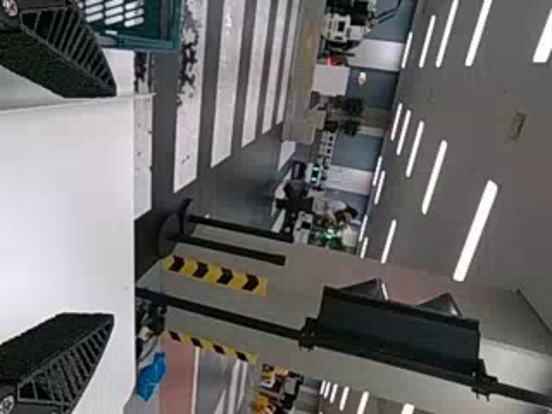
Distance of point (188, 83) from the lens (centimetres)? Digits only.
257
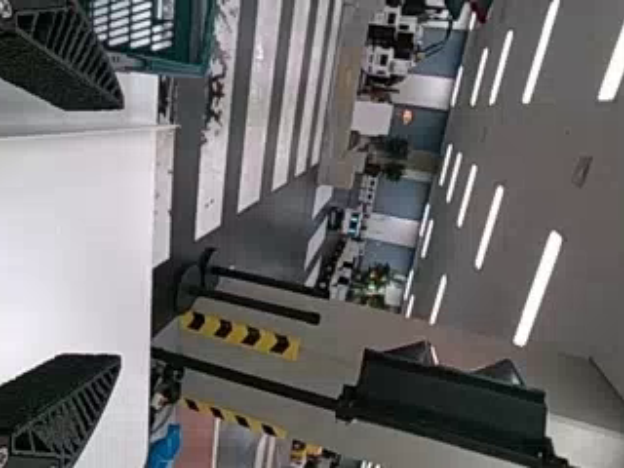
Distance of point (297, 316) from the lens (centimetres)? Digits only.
251
